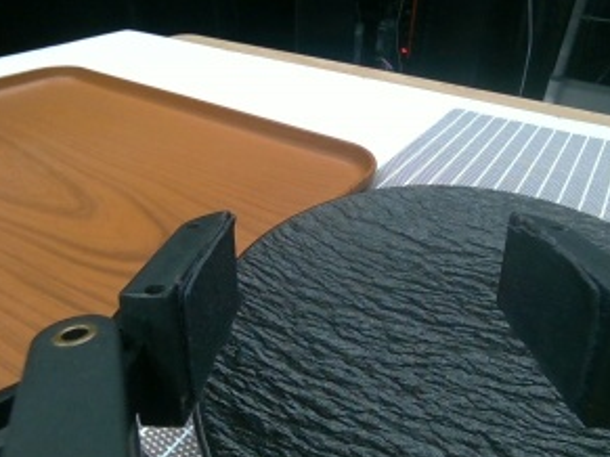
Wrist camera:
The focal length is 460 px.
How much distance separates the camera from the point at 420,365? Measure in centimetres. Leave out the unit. 16.6
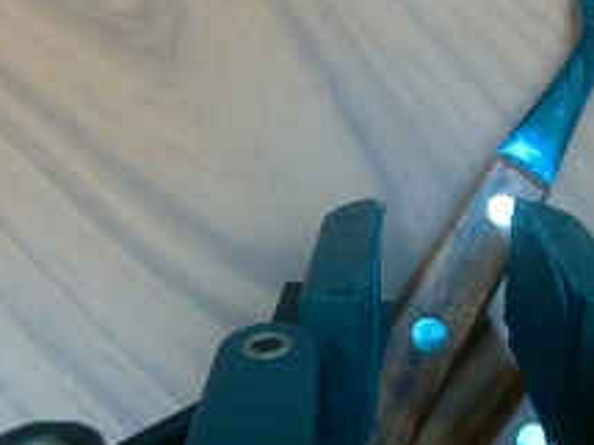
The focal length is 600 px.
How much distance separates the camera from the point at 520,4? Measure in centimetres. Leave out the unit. 13.1
